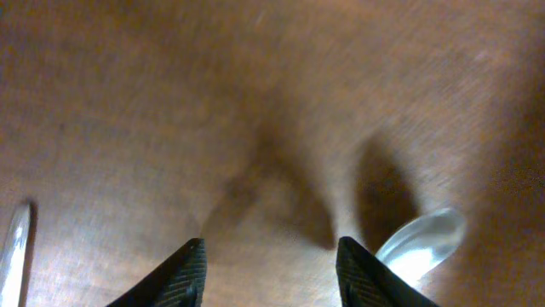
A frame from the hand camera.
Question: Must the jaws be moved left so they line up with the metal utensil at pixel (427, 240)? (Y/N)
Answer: N

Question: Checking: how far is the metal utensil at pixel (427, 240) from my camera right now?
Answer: 10.1 centimetres.

